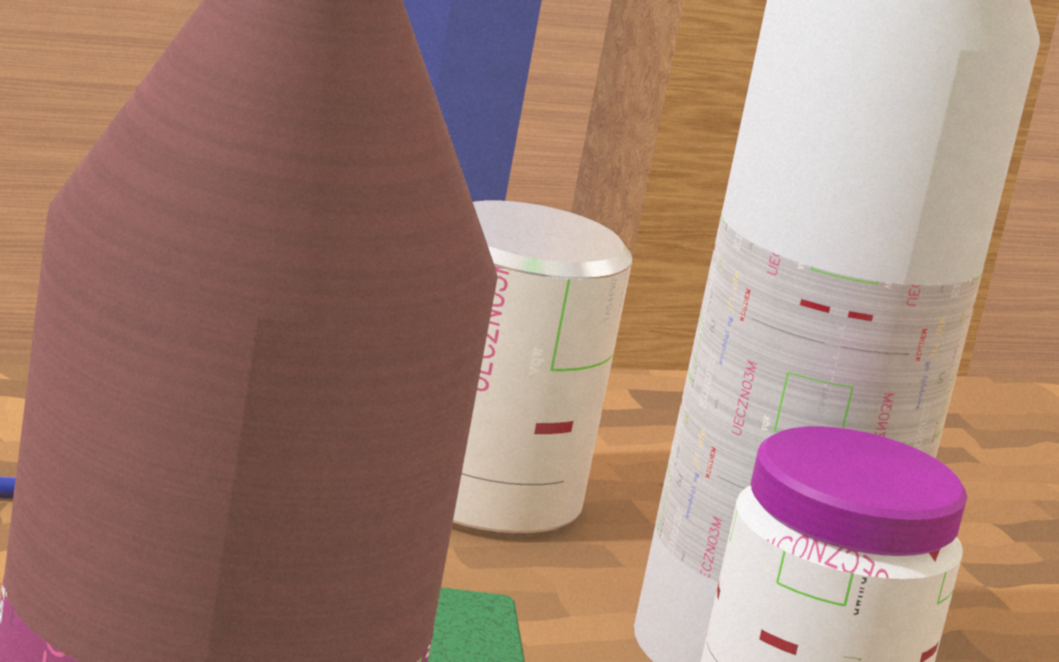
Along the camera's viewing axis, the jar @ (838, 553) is 756mm out.
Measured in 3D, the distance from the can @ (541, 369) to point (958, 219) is 182mm.
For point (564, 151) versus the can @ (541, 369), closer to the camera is the can @ (541, 369).
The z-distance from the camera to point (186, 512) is 470mm.
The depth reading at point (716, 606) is 794mm.
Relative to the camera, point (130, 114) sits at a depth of 478mm.
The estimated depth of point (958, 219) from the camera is 809mm.
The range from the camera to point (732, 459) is 840mm.
